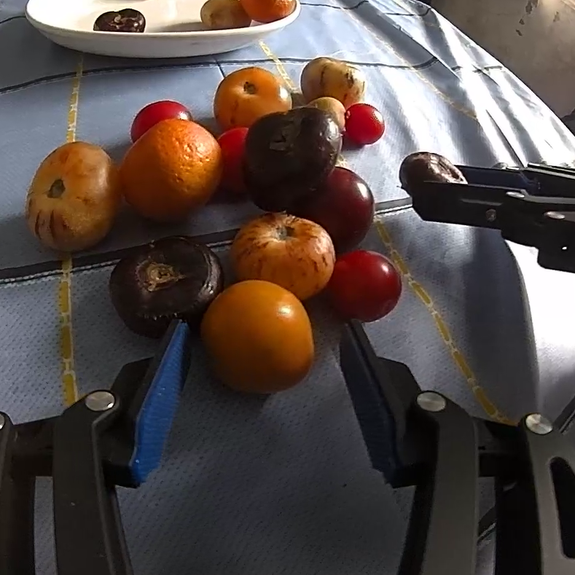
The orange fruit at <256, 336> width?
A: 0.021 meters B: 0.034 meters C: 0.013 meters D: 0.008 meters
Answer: B
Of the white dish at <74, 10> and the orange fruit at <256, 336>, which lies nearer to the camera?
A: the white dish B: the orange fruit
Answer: B
